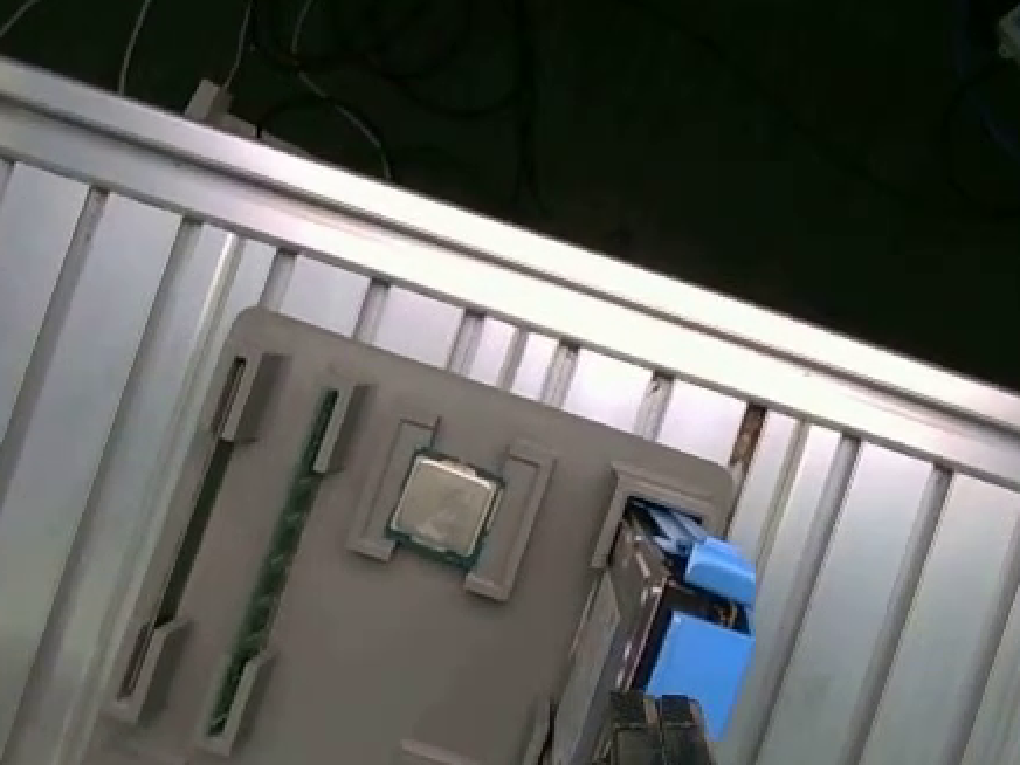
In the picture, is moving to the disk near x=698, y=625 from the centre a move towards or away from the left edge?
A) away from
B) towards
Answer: A
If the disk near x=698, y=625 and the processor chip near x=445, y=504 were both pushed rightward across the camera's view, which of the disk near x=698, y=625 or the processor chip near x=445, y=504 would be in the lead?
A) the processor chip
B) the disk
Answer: B
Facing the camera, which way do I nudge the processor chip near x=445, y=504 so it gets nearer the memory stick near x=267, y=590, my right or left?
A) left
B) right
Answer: B
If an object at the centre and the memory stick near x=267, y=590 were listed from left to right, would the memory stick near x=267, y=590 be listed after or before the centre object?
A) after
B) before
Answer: B
